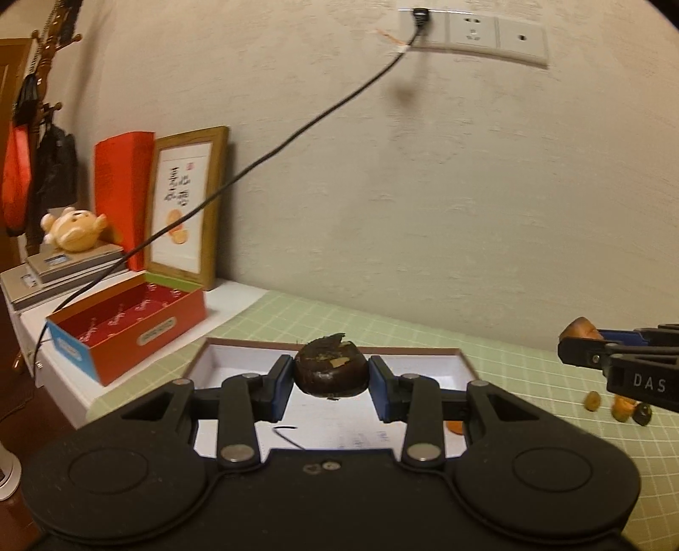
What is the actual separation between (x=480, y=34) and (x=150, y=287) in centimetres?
76.6

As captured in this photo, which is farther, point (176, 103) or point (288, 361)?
point (176, 103)

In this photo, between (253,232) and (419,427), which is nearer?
(419,427)

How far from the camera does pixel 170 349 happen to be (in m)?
0.424

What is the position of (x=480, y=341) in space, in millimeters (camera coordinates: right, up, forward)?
(246, -91, 485)

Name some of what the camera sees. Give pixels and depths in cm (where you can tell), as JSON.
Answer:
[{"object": "open red box", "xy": [127, 326]}, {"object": "shallow white box", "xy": [238, 360], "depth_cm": 39.1}, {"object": "black cable", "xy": [271, 153]}, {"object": "plush toy", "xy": [71, 229], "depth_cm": 60.1}]

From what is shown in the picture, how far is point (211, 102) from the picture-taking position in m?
0.599

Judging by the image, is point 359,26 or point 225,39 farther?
point 225,39

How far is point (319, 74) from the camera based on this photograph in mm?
493

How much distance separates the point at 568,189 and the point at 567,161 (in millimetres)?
48

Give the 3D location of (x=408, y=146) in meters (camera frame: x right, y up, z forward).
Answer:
(0.126, 0.236, 0.482)

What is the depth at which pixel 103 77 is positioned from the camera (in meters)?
0.737

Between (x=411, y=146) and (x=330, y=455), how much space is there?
517mm

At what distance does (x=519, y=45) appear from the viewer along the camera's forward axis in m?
0.335

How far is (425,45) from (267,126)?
0.341 metres

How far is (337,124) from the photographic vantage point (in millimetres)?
515

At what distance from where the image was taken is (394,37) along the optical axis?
1.363ft

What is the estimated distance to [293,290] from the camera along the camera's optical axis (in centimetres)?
65.9
